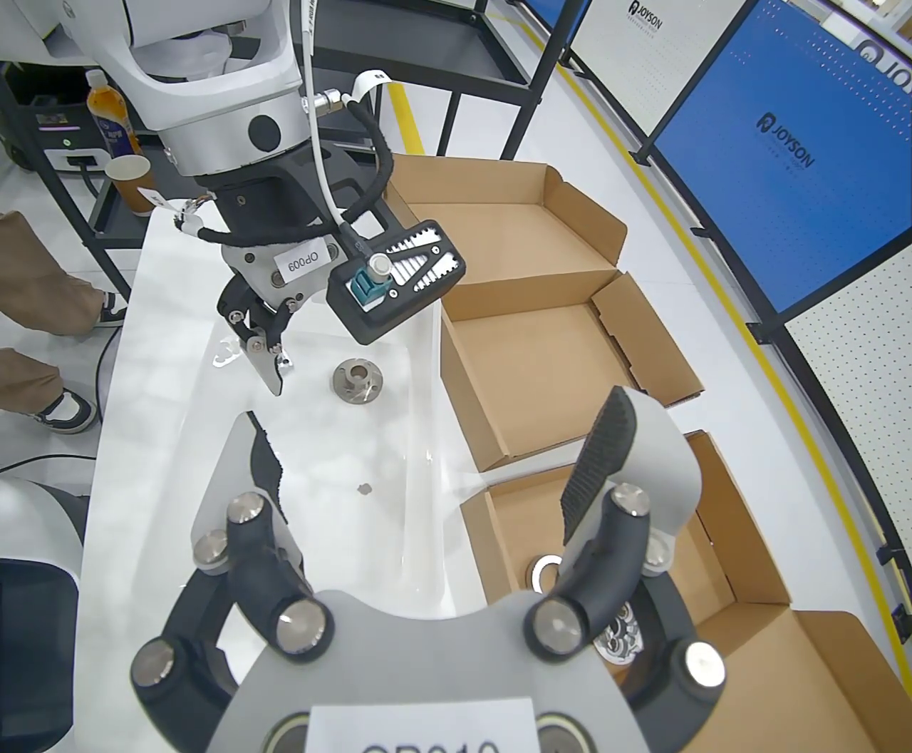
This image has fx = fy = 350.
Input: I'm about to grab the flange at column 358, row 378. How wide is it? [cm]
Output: 5.4
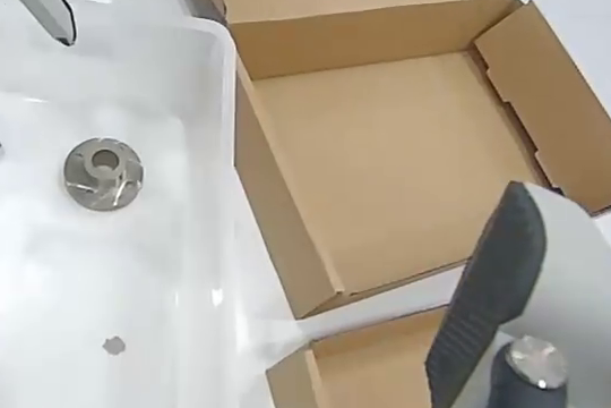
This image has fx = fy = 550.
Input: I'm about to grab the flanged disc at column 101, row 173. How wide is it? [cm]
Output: 5.3
